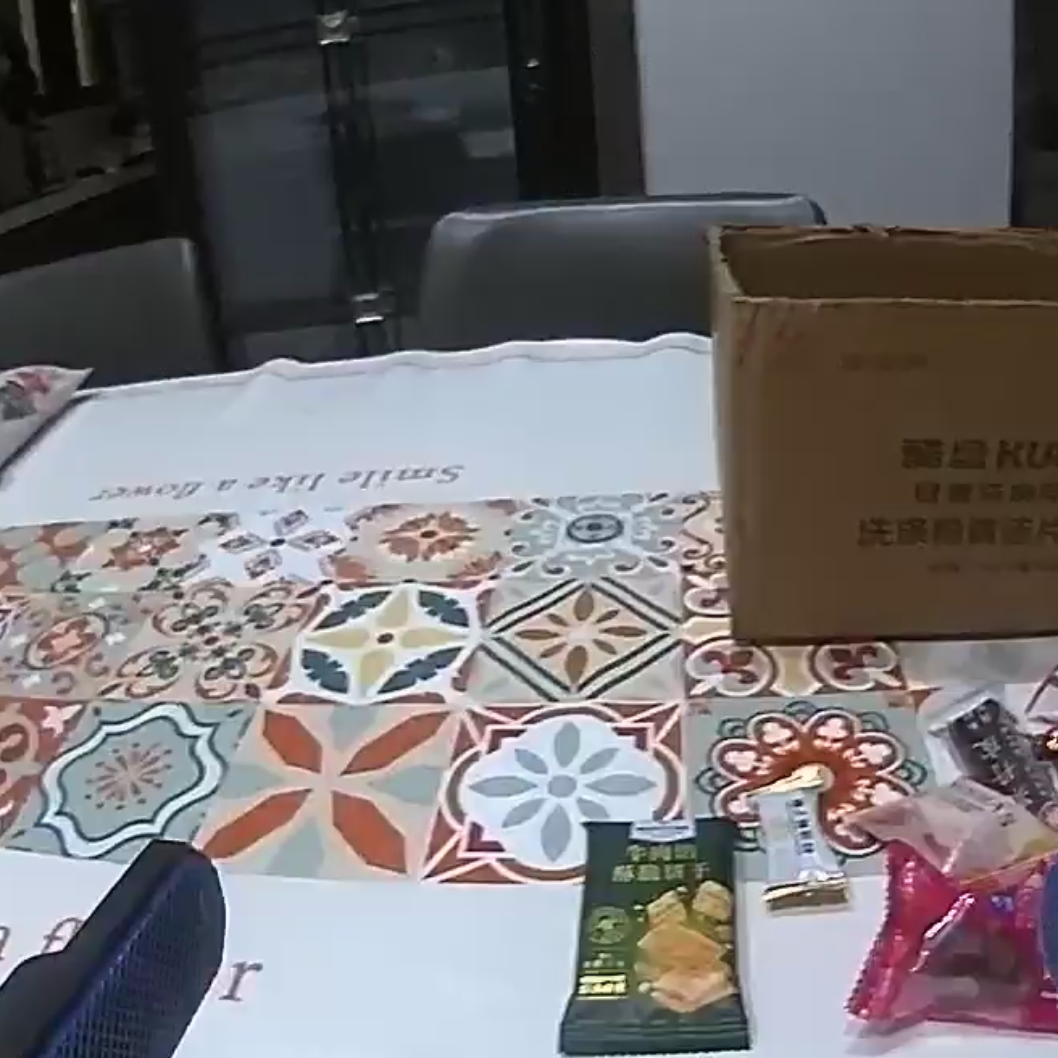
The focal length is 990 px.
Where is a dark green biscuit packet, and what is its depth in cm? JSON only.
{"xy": [657, 966], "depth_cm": 27.0}
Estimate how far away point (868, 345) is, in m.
0.35
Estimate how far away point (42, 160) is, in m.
2.72
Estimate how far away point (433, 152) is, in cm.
154.9
